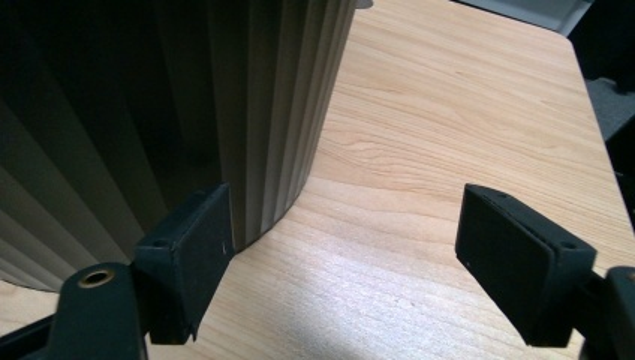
<question>How far away does pixel x=378, y=26 sit from the point where this was shot in mm? Tell me briefly.</question>
<answer>About 329 millimetres.</answer>
<question>How far back from the lens is pixel x=427, y=300 in mm? Tell me briefly.</question>
<answer>I'd estimate 152 millimetres.</answer>
<question>Can you tell me whether pixel x=39, y=248 or pixel x=436, y=117 is closer to the camera? Tell me briefly.</question>
<answer>Closer: pixel x=39, y=248</answer>
